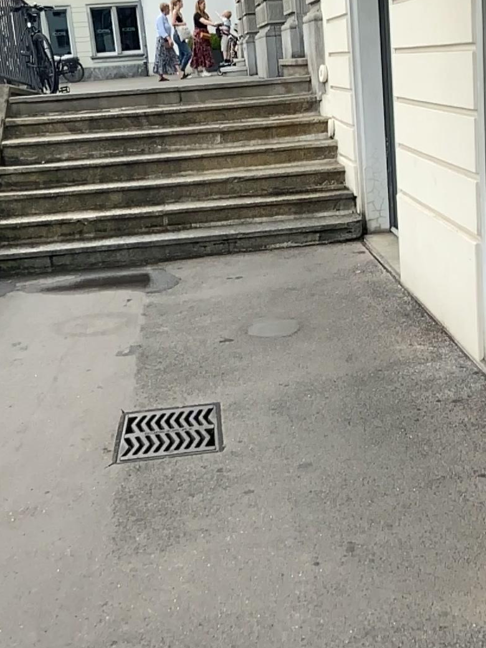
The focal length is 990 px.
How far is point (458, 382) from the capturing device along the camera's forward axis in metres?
4.22

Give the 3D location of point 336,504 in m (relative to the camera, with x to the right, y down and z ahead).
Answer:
(0.30, 0.58, 3.23)

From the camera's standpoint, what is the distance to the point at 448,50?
4403 mm

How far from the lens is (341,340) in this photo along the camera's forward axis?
4969 millimetres

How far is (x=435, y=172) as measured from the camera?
483 cm

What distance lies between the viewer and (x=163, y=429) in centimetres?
402

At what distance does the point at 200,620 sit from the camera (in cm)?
264

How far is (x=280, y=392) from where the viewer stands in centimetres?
434

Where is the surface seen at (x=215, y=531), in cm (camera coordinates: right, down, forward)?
(-8, 65, 313)

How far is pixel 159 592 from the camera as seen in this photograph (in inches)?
110

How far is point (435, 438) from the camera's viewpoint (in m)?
3.66

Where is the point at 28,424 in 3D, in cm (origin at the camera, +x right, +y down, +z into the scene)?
(-89, 42, 424)
